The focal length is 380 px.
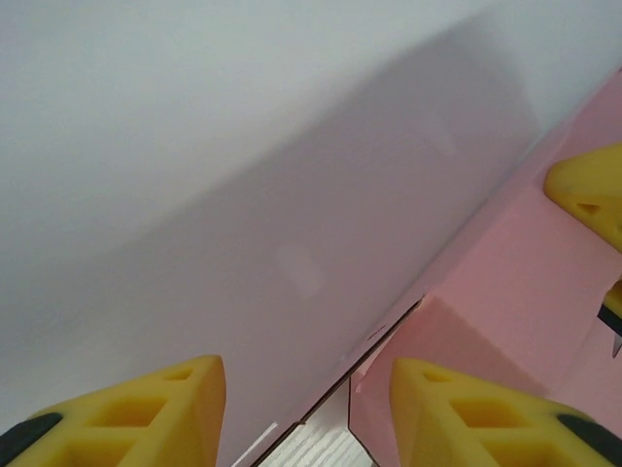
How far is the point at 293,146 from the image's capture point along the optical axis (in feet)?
0.702

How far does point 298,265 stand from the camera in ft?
0.659

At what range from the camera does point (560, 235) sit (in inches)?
5.18

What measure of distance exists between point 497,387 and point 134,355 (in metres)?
0.145

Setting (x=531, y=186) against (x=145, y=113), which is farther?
(x=145, y=113)

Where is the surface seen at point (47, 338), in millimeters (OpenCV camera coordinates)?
(-105, 42, 152)

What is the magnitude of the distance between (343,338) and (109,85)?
172mm

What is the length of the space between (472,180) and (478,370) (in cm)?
18.2

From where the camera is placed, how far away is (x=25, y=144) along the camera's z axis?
6.40 inches

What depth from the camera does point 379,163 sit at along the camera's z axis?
23.5 centimetres

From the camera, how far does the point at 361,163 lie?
23.0cm

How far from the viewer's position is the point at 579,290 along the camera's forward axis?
12.8cm

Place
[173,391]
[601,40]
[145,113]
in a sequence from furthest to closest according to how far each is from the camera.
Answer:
[601,40] → [145,113] → [173,391]

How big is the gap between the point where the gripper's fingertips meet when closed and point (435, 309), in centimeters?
4.2

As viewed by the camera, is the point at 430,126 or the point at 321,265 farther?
the point at 430,126

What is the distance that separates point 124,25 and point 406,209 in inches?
7.22

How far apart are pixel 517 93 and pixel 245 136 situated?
0.234m

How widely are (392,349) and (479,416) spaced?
4.2cm

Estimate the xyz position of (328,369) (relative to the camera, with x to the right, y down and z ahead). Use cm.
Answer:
(1.1, 7.0, 19.6)

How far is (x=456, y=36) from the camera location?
289 mm

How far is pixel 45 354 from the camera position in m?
0.151

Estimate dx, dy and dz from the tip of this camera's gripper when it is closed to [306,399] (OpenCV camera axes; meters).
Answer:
(-0.003, 0.048, 0.096)

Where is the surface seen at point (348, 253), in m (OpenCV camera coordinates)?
(0.023, 0.011, 0.214)

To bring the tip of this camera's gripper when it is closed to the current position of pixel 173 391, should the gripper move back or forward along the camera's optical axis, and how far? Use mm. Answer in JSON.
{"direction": "back", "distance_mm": 22}

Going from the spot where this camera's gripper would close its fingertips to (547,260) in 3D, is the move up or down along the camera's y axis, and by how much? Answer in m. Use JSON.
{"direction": "up", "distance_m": 0.026}

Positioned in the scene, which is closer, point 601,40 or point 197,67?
point 197,67

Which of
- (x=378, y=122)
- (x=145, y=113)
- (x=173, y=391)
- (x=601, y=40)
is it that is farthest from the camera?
(x=601, y=40)
